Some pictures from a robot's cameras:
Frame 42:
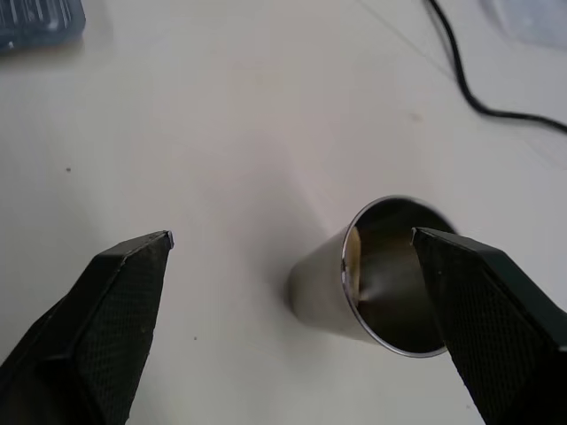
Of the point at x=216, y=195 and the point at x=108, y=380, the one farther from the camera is the point at x=216, y=195.
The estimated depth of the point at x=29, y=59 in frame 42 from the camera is 17.6 cm.
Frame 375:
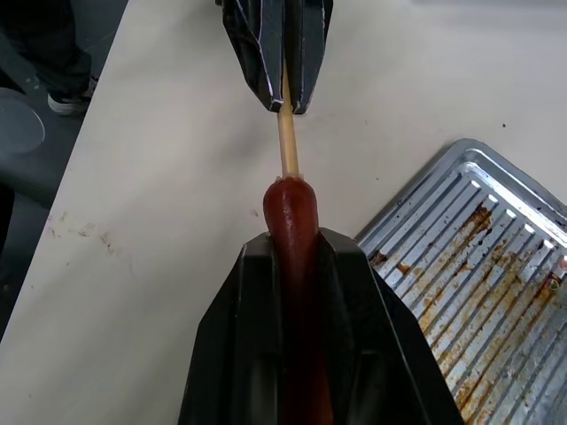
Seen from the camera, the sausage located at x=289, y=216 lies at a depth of 8.9 cm.
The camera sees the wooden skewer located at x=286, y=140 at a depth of 10.2 cm.
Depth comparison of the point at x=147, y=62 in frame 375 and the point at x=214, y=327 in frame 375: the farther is the point at x=147, y=62 in frame 375.
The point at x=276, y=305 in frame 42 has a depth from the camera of 17.8 cm.
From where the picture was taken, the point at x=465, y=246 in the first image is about 7.8 cm away.
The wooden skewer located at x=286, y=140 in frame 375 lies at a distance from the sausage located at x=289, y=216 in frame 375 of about 2.6 cm.
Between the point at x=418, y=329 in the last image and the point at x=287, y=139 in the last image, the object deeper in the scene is the point at x=287, y=139 in the last image.
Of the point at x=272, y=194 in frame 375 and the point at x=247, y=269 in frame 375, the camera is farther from the point at x=272, y=194 in frame 375.
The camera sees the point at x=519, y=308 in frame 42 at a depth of 6.1 cm.
